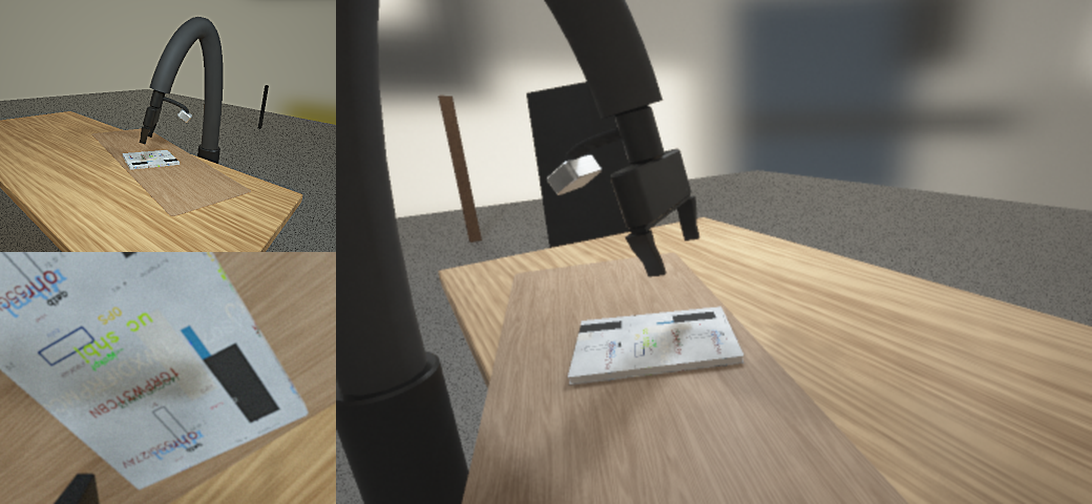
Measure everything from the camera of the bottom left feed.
[INFO] pixel (262, 371) depth from viewpoint: 0.201 m
[INFO] depth gap pixel (236, 370) vs pixel (205, 282): 0.028 m
[INFO] the book @ (105, 306) z-depth: 0.185 m
[INFO] the book @ (105, 306) → pixel (205, 282) length: 0.048 m
[INFO] 3D dist pixel (309, 333) to pixel (165, 308): 0.077 m
[INFO] pixel (201, 303) depth: 0.180 m
